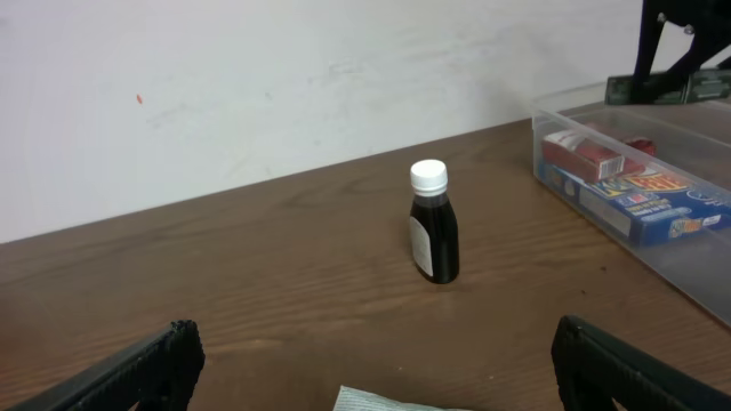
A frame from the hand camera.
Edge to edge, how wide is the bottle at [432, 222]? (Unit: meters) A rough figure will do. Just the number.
0.04
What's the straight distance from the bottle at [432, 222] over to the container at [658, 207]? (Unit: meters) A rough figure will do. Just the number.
0.18
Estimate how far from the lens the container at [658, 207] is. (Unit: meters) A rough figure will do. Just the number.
0.30
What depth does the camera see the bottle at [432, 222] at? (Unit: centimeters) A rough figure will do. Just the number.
31
